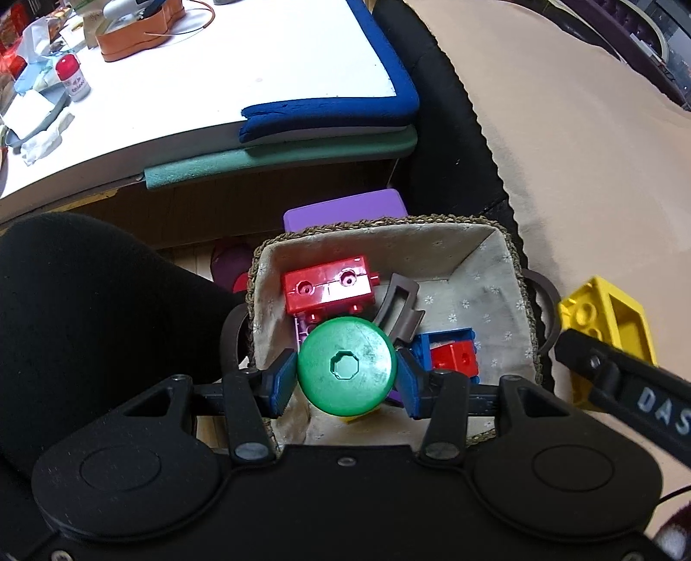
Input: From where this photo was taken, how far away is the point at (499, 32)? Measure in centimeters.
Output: About 32.9 centimeters
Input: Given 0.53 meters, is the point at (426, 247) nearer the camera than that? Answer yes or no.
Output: Yes
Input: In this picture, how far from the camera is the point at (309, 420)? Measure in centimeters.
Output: About 28.1 centimeters
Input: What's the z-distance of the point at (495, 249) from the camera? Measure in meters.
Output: About 0.275 meters
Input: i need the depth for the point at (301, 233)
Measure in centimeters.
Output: About 24.9 centimeters
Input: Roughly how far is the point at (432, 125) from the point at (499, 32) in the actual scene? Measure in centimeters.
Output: About 21.5 centimeters
